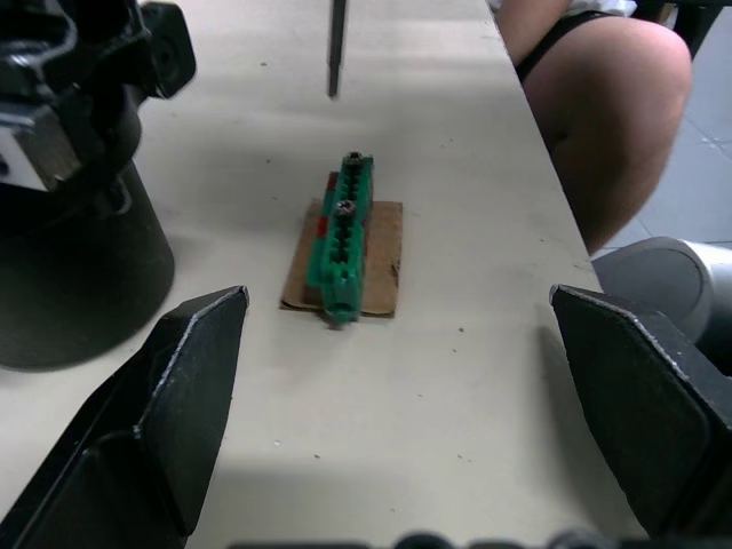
What distance is the spot at <549, 313> from the camera at, in centimetres? Tell me briefly. From where the picture was taken, the spot at <549, 313> is about 10.8cm away.
Tell me if the spot at <370, 236> is beyond 30cm from the camera. Reply YES or NO. NO
Give an estimate of the distance between the spot at <382, 117> and the spot at <372, 495>. Give it in centimetres. Tell me briefly. The distance separating the spot at <382, 117> and the spot at <372, 495> is roughly 13.3cm.
Measure how far the spot at <538, 490> and the spot at <490, 203> are from each other. Give it in centimetres. Tell me briefly. The vector from the spot at <538, 490> to the spot at <490, 203> has a length of 8.2cm.
How far is the spot at <256, 259> from me, looking through this camera, in centimetres? Tell me briefly. The distance from the camera to the spot at <256, 259> is 12.1cm.
Please report the distance between the lens and the spot at <372, 495>. Give it in centimetres. Tell me briefly. The spot at <372, 495> appears at a camera distance of 8.1cm.
